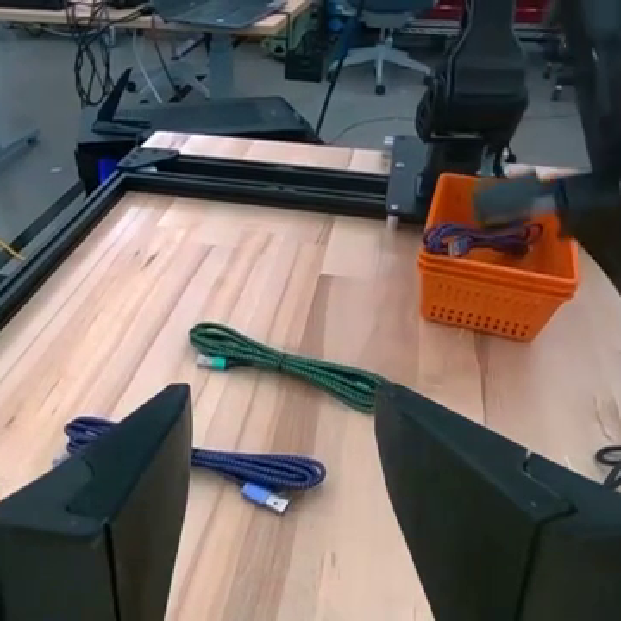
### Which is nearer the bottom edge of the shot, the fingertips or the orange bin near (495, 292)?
The fingertips

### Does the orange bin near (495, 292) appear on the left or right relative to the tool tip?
Right

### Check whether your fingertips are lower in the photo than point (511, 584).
No

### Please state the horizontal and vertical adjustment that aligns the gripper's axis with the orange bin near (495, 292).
Right 187 millimeters; down 74 millimeters

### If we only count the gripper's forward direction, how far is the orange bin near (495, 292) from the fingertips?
313 millimeters

